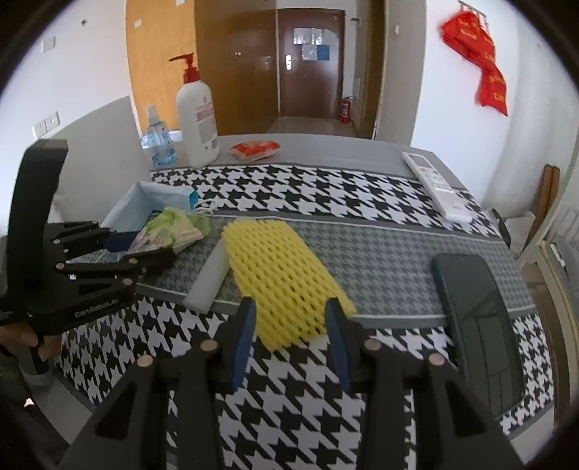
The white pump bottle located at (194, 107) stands 0.155 meters high.
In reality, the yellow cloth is 0.064 meters wide.
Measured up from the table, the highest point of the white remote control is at 0.021 meters.
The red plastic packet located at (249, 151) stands 0.028 meters high.
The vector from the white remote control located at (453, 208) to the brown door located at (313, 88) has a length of 3.648 meters.
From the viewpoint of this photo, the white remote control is 0.222 meters away.
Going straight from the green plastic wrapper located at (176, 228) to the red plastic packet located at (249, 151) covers 0.192 meters.
